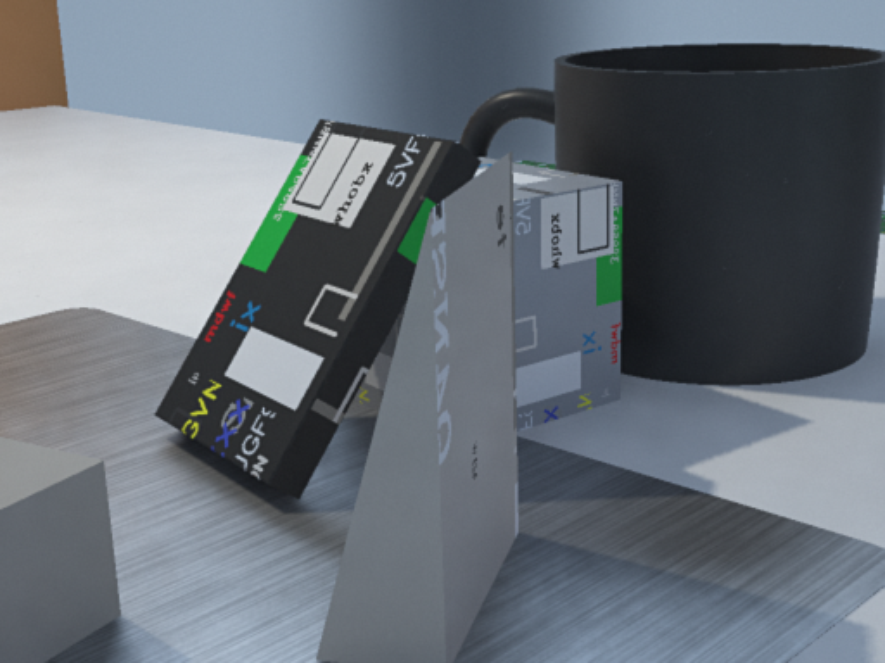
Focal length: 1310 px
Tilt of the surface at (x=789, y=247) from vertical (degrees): 1
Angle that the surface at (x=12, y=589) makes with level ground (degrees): 90
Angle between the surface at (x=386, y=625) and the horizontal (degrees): 90
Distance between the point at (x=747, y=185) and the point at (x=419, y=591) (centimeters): 17.3
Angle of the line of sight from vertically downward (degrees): 73
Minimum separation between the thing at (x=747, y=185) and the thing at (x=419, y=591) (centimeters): 10.5
